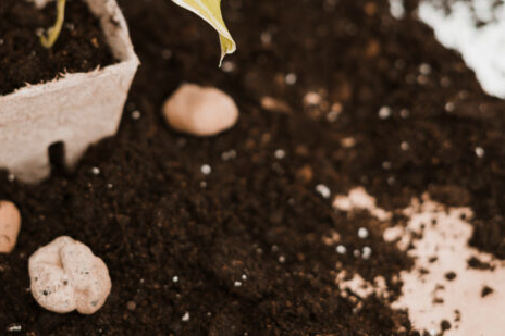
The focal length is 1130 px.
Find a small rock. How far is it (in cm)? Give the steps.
Location: (69, 277)
Edge pixels: (31, 257), (108, 296)
Size in pixels = sqrt((108 - 31)**2 + (296 - 257)**2) = 86 px
True size ~ 3.0 cm
Distance from the camera = focal length * true size / size in pixels = 1130 * 3.0 / 86 = 39.4 cm
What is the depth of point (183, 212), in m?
0.421
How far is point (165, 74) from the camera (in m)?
0.470
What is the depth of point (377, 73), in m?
0.489
